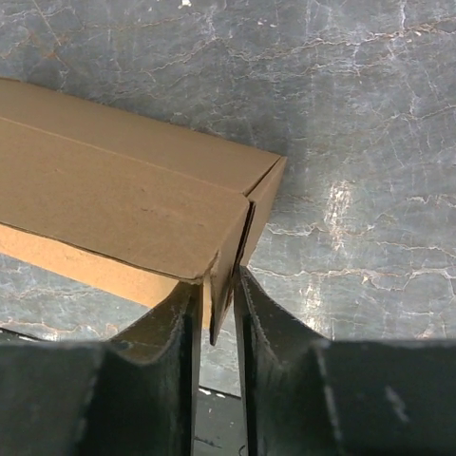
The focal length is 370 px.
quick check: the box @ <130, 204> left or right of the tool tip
Left
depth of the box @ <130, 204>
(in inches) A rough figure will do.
5 in
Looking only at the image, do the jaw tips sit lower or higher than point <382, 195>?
Lower
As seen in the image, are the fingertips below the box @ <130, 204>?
Yes
